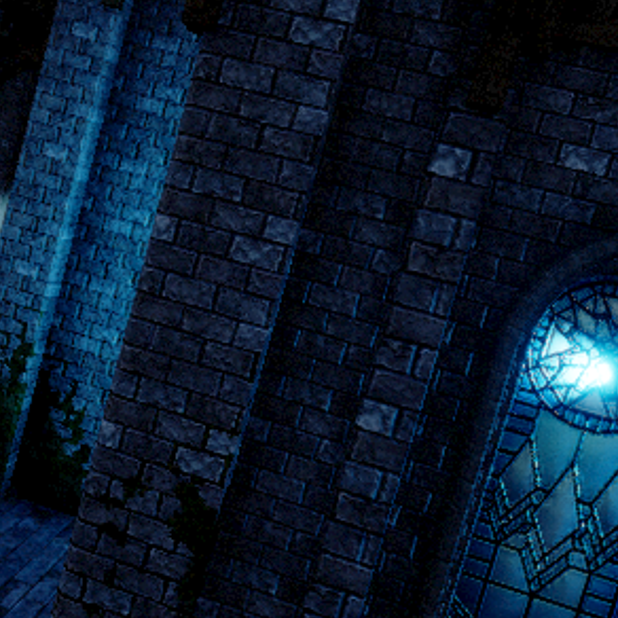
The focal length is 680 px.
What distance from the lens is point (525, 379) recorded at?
555 cm

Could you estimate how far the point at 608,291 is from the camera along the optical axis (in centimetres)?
549

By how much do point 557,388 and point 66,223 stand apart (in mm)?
5711

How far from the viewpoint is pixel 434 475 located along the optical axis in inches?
206

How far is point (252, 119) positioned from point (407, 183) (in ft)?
4.15

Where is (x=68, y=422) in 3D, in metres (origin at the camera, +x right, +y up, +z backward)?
(-3.10, -1.44, -8.39)

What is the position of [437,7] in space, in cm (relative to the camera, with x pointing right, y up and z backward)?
(91, 222, -503)

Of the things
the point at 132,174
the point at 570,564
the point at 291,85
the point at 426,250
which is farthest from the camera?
the point at 132,174

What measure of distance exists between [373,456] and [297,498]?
0.68m

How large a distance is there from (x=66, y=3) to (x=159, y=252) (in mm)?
4912

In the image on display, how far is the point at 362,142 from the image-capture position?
201 inches

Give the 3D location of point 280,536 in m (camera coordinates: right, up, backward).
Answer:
(-0.25, -1.75, -5.30)

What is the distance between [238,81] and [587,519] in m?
4.25

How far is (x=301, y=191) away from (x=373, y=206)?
0.72m

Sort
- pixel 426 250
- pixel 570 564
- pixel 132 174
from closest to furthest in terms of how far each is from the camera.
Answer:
pixel 426 250 < pixel 570 564 < pixel 132 174

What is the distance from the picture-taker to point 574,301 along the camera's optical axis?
5508mm

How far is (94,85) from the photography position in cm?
786

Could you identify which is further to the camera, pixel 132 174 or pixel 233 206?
pixel 132 174

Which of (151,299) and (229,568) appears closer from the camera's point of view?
(151,299)

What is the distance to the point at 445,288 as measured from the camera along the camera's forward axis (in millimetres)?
5079

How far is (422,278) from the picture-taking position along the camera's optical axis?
5.08m

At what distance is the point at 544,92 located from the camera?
16.5ft

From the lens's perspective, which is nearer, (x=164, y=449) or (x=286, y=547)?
(x=164, y=449)
